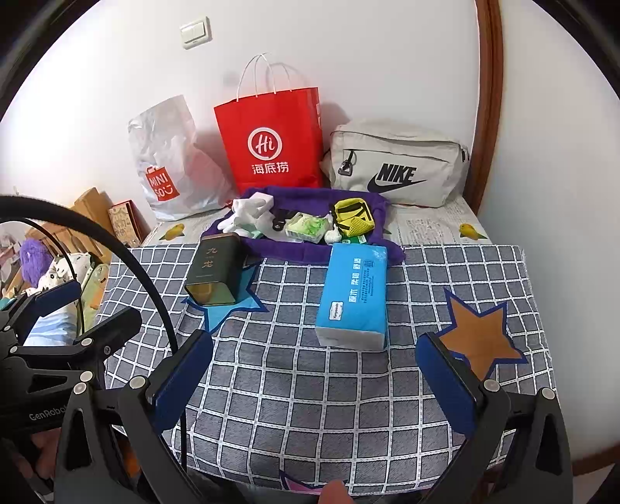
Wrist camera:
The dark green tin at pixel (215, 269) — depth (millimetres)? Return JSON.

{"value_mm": 362}

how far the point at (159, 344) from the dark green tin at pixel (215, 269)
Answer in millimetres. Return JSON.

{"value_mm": 171}

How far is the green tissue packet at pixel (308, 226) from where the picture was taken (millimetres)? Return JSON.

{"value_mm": 457}

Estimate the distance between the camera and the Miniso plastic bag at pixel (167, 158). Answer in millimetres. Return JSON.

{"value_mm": 444}

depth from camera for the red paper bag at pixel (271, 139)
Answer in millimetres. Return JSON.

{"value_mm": 490}

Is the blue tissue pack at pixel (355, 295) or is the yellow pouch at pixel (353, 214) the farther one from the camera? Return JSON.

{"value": "yellow pouch"}

